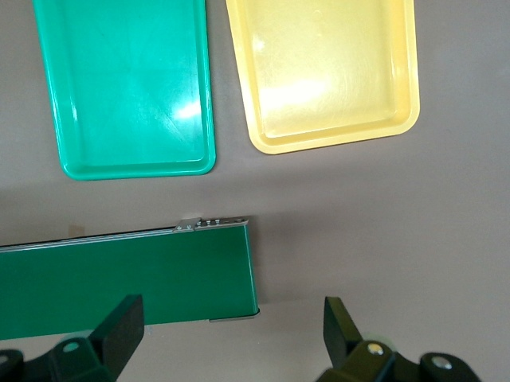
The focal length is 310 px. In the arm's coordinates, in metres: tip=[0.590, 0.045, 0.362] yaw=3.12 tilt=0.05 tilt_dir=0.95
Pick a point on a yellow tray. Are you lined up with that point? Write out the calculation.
Yellow tray: pixel (328, 68)
Going straight down, the gripper lands at: (254, 194)
Gap right in the image ≈ 0.122 m
Gap up in the image ≈ 0.203 m
Image right, in the arm's axes = (cos(yaw), sin(yaw)) = (cos(3.12), sin(3.12)) = (-1.000, 0.022)
Image up, in the arm's axes = (-sin(yaw), cos(yaw)) = (-0.022, -1.000)
Move = gap right · image right + gap up · image up = 0.122 · (-1.000, 0.022) + 0.203 · (-0.022, -1.000) = (-0.126, -0.200) m
New position = tip + move = (0.590, 0.045) + (-0.126, -0.200) = (0.464, -0.155) m
Length of the move = √((-0.126)² + (-0.200)²) = 0.236 m
Lined up (within 0.02 m)? 0.236 ≥ 0.02, so no
